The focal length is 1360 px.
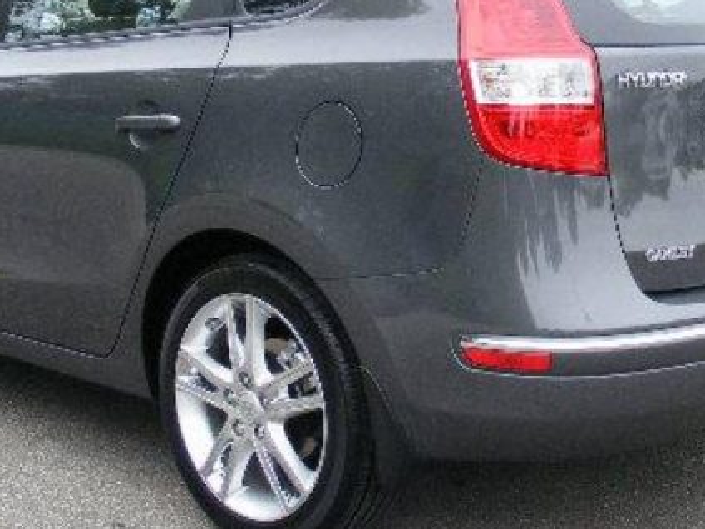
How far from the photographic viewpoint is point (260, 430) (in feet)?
10.7

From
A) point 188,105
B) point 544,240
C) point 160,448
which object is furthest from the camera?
point 160,448

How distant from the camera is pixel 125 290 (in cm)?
349

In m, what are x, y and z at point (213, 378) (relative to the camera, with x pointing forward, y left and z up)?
(3.33, 0.34, -0.28)

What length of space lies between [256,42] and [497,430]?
42.0 inches

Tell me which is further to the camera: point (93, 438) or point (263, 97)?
point (93, 438)

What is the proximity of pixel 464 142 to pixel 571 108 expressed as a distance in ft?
0.75

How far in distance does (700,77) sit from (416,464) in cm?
106

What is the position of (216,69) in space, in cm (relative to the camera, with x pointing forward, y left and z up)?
(323, 33, 47)

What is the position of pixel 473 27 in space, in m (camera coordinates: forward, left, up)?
(2.83, -0.25, 0.50)

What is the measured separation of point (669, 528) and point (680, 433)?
59 cm

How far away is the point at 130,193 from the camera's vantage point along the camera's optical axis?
11.2 feet

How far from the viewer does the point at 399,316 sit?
2.88 m

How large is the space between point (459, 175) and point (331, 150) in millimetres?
328

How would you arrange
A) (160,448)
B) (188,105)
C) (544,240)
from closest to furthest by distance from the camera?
(544,240) → (188,105) → (160,448)

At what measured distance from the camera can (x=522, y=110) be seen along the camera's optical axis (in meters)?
2.78

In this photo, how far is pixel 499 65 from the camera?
280 centimetres

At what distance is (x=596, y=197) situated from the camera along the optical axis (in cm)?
281

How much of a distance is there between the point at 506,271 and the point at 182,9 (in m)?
1.20

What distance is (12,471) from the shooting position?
3.84 metres

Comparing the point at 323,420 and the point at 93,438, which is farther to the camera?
the point at 93,438

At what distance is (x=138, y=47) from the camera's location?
348 centimetres

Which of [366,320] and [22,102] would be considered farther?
[22,102]
